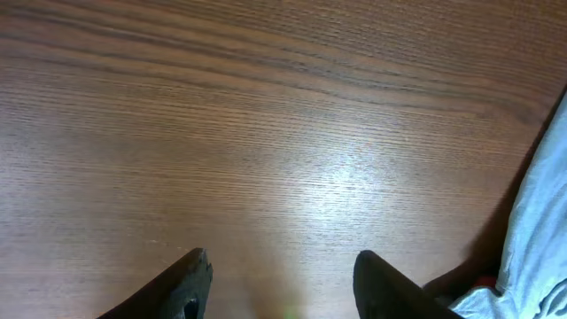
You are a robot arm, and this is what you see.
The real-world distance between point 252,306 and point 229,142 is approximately 0.19 meters.
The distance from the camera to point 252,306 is 0.29 meters.
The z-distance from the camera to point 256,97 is 0.18 meters.
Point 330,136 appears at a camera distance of 0.20 meters.
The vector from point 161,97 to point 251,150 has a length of 0.07 meters.
